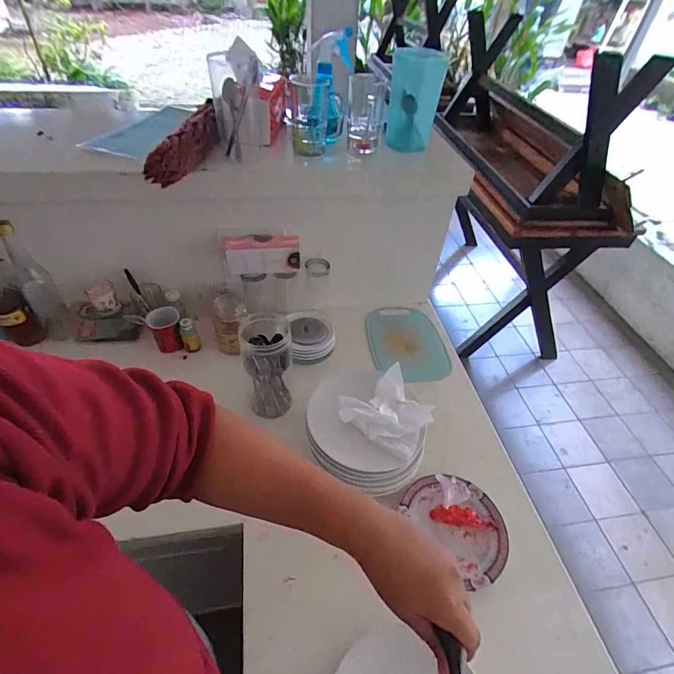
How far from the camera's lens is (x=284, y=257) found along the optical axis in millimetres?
796

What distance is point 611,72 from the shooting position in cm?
112.1

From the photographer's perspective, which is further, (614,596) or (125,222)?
(614,596)

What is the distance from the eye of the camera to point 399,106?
77.4 cm

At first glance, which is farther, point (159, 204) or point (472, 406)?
point (472, 406)

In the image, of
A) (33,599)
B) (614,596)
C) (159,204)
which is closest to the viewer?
(33,599)

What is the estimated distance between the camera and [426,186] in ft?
2.593

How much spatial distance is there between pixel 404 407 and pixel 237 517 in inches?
13.07

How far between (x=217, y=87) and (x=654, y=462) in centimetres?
196.9

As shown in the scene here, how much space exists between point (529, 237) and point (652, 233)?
4.158 ft

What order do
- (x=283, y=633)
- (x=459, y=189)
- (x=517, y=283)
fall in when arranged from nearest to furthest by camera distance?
(x=283, y=633), (x=459, y=189), (x=517, y=283)

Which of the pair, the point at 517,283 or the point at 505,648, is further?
the point at 517,283

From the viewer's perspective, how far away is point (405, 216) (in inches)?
32.93

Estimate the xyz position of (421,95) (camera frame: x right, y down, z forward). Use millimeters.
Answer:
(163, -470, 747)

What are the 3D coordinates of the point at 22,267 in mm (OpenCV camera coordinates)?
(-615, -135, 751)

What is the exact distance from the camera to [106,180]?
2.197 feet

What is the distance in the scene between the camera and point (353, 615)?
55.0cm

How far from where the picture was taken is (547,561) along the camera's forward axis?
62.2cm

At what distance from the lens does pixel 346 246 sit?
34.43 inches

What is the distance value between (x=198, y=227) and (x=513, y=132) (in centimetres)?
189.5

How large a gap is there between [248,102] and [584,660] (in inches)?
40.35

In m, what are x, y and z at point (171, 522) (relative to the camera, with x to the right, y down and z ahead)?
(-0.260, 0.292, 0.603)

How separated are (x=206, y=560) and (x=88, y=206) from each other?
64.5 centimetres
